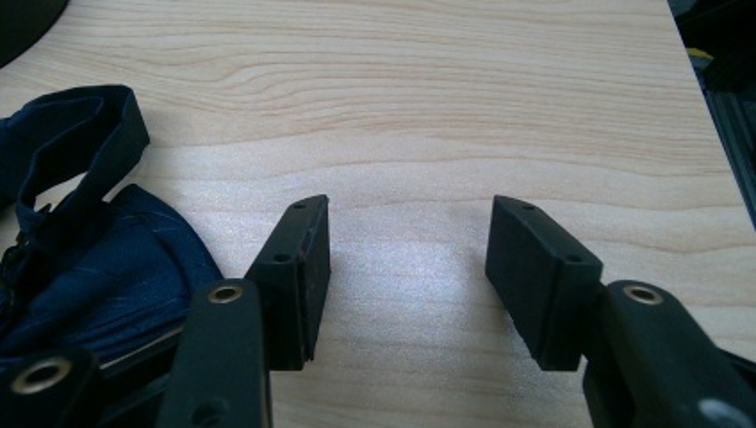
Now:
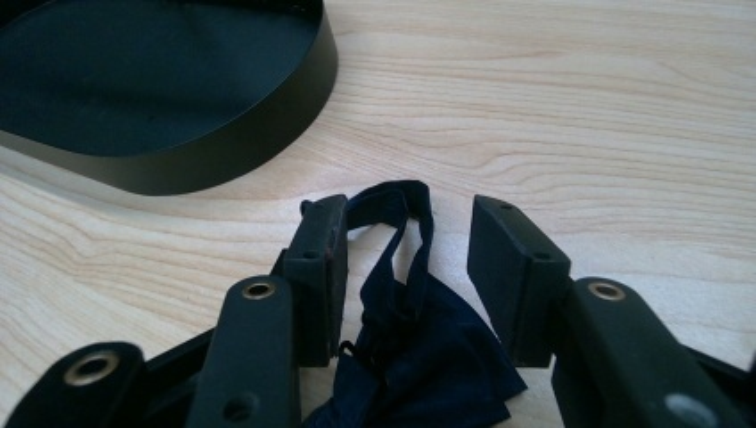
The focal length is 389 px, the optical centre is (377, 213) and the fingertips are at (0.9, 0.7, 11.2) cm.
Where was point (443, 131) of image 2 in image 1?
[187, 48]
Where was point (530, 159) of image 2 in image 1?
[275, 69]
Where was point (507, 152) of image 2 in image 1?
[252, 64]
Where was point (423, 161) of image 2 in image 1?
[159, 79]
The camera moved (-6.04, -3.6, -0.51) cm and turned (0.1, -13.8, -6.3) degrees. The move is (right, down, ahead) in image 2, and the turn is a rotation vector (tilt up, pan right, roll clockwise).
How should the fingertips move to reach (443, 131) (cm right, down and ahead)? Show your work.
Same point in image 1: (187, 48)
Lens distortion: small
Corrected for the turn = (187, 48) rotated by (-0.1, 13.8, 6.3) degrees = (310, 48)
Parallax in x = 310 - 443 = -133 px
Pixels from centre = 310 - 377 = -67 px
Depth = (focal length * move right - pixels from centre * move ahead) / parallax = (389 * (-6.04) - (-67) * (-0.51)) / (-133) = (-2349.56 - 34.17) / (-133) = -2383.73 / (-133) = 17.9 cm
Right of the camera = (x - centre x) * depth / focal length = (443 - 377) * 17.9 / 389 = 3.0 cm
Down from the camera = (y - centre y) * depth / focal length = (131 - 213) * 17.9 / 389 = -3.8 cm
From the fingertips = (right, down, depth) - fingertips = (3.0, -3.8, 17.9) - (0.9, 0.7, 11.2) = (2.1, -4.5, 6.7) cm
Between the fingers? no
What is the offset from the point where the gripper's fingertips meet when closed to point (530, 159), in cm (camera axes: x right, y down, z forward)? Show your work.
Same point in image 1: (275, 69)
Lens distortion: small
Corrected for the turn = (275, 69) rotated by (-0.1, 13.8, 6.3) degrees = (387, 69)
Parallax in x = 387 - 530 = -143 px
Pixels from centre = 387 - 377 = 10 px
Depth = (focal length * move right - pixels from centre * move ahead) / parallax = (389 * (-6.04) - 10 * (-0.51)) / (-143) = (-2349.56 - (-5.1)) / (-143) = -2344.46 / (-143) = 16.4 cm
Right of the camera = (x - centre x) * depth / focal length = (530 - 377) * 16.4 / 389 = 6.5 cm
Down from the camera = (y - centre y) * depth / focal length = (159 - 213) * 16.4 / 389 = -2.3 cm
From the fingertips = (right, down, depth) - fingertips = (6.5, -2.3, 16.4) - (0.9, 0.7, 11.2) = (5.6, -3.0, 5.2) cm
Between the fingers? no
